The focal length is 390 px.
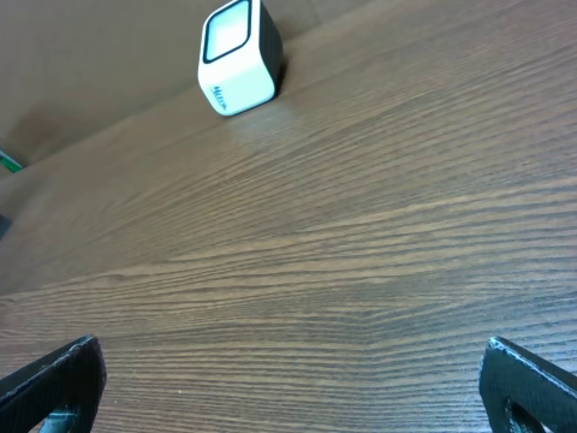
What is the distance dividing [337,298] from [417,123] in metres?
0.16

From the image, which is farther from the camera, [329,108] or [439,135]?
[329,108]

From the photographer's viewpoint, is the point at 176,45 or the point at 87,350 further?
the point at 176,45

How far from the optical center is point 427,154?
0.930 feet

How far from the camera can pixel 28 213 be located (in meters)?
0.68

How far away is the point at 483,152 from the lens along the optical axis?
259 mm

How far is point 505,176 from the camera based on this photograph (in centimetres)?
23.8

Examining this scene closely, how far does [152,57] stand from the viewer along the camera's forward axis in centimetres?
65.2

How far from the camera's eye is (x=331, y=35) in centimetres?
51.3

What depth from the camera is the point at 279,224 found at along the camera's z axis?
31.6 cm

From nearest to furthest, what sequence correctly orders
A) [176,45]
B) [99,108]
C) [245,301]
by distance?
[245,301], [176,45], [99,108]

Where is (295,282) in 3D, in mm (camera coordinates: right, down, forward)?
(5, 45, 269)

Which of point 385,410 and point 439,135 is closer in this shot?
point 385,410

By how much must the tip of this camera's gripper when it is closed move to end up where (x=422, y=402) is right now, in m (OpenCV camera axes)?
(0.063, 0.052, 0.086)

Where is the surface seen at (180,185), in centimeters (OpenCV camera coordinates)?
(-12.3, -3.5, 44.6)

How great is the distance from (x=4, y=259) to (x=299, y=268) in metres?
0.54

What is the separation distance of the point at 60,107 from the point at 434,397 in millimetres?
854

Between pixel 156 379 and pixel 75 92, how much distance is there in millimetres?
666

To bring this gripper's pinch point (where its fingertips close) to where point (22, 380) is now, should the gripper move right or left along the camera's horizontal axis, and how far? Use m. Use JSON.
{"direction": "left", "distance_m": 0.048}

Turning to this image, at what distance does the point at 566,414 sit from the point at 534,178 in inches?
7.74

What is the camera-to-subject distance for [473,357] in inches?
7.18

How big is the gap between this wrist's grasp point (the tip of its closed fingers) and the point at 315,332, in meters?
0.14

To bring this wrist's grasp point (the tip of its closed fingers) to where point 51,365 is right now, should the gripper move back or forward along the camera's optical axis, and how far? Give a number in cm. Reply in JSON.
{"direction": "back", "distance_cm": 1.8}

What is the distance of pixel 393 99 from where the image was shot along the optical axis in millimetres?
349

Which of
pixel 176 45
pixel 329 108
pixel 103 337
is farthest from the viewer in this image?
pixel 176 45

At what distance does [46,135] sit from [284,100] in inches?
25.95

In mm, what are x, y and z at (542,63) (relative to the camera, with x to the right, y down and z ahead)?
(187, -113, 284)
